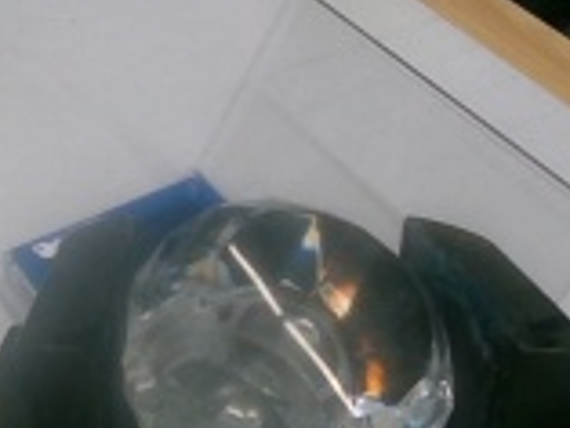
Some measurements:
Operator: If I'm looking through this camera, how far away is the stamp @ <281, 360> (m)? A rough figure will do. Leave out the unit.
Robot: 0.09
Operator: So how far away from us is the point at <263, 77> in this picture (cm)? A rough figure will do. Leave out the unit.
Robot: 30
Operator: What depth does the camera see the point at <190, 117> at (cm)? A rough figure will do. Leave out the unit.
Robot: 37
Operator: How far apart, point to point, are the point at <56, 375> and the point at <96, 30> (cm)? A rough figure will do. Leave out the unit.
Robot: 35
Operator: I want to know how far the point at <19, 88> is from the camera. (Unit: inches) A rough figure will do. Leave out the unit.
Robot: 14
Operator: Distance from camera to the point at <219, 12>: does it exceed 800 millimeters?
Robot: No.
